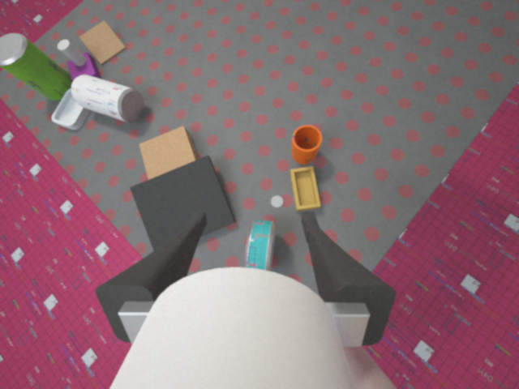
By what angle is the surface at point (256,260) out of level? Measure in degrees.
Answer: ~24 degrees
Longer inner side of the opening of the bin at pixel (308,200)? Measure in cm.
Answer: ~6 cm
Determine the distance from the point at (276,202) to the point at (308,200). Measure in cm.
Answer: ~6 cm
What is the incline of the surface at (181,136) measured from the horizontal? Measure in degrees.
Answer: ~1 degree
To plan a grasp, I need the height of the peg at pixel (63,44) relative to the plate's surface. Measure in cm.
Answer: ~4 cm
